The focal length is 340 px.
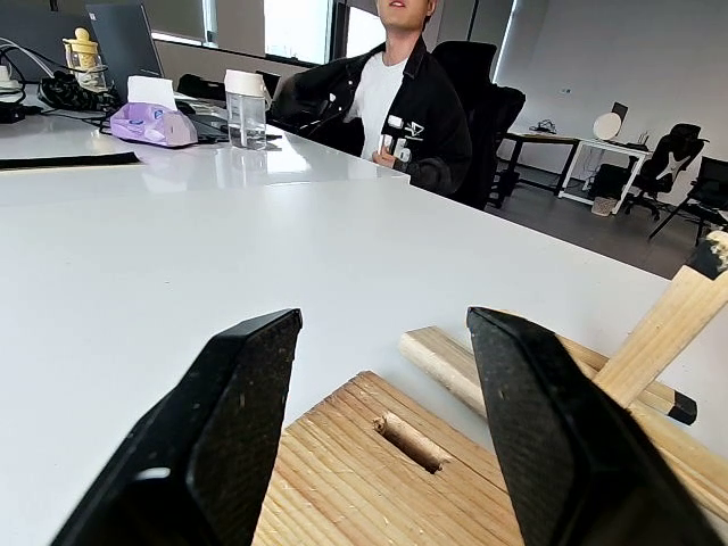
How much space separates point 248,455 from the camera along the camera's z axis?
6.6cm

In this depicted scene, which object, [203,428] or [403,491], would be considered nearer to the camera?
[203,428]

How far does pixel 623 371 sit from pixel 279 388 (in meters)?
0.202

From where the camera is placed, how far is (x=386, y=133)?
989 mm

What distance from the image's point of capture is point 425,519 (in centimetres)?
14.0

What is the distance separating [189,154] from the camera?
27.05 inches

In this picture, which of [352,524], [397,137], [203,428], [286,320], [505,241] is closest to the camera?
[203,428]

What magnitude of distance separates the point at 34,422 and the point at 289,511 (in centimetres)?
15.1

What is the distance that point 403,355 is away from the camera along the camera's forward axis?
0.249m

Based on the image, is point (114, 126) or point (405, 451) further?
point (114, 126)

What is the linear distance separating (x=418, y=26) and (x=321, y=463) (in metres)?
1.151

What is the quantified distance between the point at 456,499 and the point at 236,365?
129 mm

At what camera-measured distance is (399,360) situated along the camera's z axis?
259mm

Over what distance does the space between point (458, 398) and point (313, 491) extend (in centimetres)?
11.7

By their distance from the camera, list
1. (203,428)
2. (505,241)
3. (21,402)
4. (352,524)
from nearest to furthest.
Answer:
1. (203,428)
2. (352,524)
3. (21,402)
4. (505,241)

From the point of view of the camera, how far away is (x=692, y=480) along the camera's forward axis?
180 mm

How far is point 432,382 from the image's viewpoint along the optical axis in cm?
24.2

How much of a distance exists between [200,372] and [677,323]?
0.215 meters

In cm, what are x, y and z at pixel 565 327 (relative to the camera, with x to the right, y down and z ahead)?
(18.4, 3.1, 33.0)

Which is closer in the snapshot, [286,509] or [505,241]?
[286,509]

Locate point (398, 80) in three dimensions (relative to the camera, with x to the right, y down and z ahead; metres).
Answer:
(0.071, -0.609, 0.979)

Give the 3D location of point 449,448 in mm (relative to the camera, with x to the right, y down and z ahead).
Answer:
(38, 77, 172)

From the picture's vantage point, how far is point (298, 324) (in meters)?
0.101
